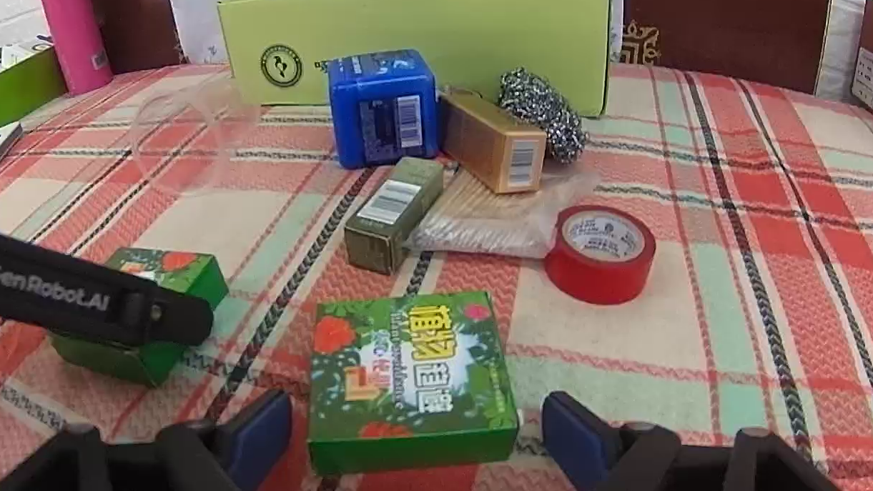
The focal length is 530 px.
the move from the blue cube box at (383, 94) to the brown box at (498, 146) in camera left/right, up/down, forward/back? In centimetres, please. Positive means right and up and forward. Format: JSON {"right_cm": 5.7, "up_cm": -3.5, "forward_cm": -2.7}
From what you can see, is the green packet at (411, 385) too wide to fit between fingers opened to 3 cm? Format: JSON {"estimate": true}
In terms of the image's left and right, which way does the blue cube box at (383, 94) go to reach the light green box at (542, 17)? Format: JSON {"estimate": "right"}
